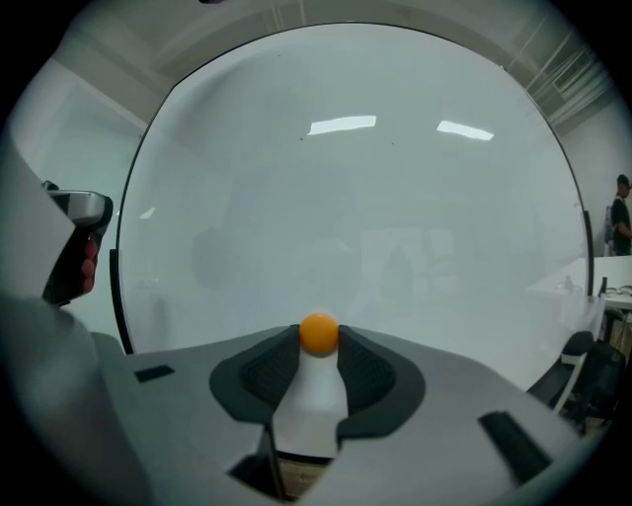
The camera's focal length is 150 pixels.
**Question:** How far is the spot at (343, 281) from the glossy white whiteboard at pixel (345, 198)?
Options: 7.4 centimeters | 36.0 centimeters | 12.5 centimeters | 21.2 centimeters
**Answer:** 7.4 centimeters

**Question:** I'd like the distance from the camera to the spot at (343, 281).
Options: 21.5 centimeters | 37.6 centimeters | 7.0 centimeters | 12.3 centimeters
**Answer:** 12.3 centimeters

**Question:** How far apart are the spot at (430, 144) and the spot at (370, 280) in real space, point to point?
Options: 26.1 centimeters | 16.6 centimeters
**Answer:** 16.6 centimeters

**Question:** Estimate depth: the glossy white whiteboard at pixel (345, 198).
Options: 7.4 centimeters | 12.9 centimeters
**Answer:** 12.9 centimeters

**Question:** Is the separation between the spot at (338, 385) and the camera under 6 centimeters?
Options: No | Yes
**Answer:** No

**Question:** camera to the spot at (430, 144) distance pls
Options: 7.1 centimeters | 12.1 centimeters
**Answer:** 12.1 centimeters

